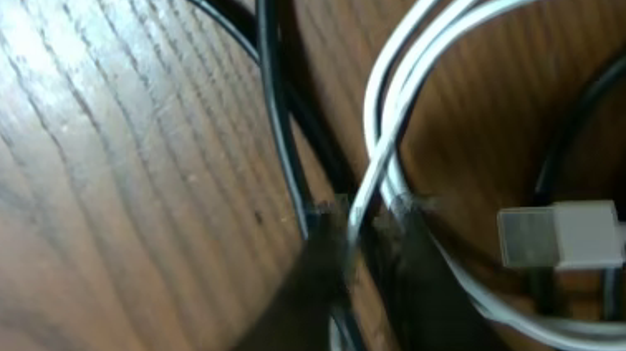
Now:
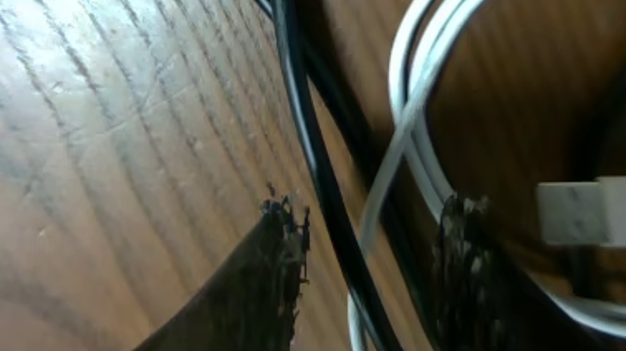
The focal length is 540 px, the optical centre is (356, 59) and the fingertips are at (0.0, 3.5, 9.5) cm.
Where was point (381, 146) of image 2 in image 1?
[357, 177]
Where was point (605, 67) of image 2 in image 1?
[554, 105]
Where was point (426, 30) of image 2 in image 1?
[396, 72]
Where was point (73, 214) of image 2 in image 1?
[74, 244]
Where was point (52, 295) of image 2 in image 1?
[51, 322]
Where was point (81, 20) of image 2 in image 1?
[87, 66]
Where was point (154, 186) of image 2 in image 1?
[151, 216]
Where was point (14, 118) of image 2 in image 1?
[21, 154]
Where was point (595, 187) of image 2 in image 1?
[548, 212]
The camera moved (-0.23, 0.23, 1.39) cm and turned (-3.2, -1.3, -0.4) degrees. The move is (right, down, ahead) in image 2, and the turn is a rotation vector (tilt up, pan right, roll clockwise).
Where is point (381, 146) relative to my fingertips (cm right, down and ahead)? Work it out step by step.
In image 1: (357, 177)
Lens distortion: small
With the camera's turn undone = (357, 177) rotated by (3.2, 1.3, 0.4) degrees = (368, 146)
Parallax in x = 368 − 381 = -13 px
Pixels from centre = 368 − 356 = 12 px
Depth = (focal length × move right − pixels from centre × move ahead) ÷ parallax = (540 × (-0.23) − 12 × 1.39) ÷ (-13) = (-124.2 − 16.68) ÷ (-13) = -140.88 ÷ (-13) = 10.8 cm
Right of the camera = (x − centre x) × depth ÷ focal length = (381 − 356) × 10.8 ÷ 540 = 0.5 cm
Down from the camera = (y − centre y) × depth ÷ focal length = (146 − 59) × 10.8 ÷ 540 = 1.7 cm
From the fingertips = (right, down, depth) − fingertips = (0.5, 1.7, 10.8) − (0.0, 3.5, 9.5) = (0.5, -1.8, 1.3) cm
If I closed now, would that point be between the fingertips? no
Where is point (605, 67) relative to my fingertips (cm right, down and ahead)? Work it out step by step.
In image 1: (554, 105)
Lens distortion: small
With the camera's turn undone = (554, 105) rotated by (3.2, 1.3, 0.4) degrees = (567, 76)
Parallax in x = 567 − 605 = -38 px
Pixels from centre = 567 − 356 = 211 px
Depth = (focal length × move right − pixels from centre × move ahead) ÷ parallax = (540 × (-0.23) − 211 × 1.39) ÷ (-38) = (-124.2 − 293.29) ÷ (-38) = -417.49 ÷ (-38) = 11.0 cm
Right of the camera = (x − centre x) × depth ÷ focal length = (605 − 356) × 11.0 ÷ 540 = 5.1 cm
Down from the camera = (y − centre y) × depth ÷ focal length = (67 − 59) × 11.0 ÷ 540 = 0.2 cm
From the fingertips = (right, down, depth) − fingertips = (5.1, 0.2, 11.0) − (0.0, 3.5, 9.5) = (5.1, -3.3, 1.5) cm
If I closed now, would that point be between the fingertips? no
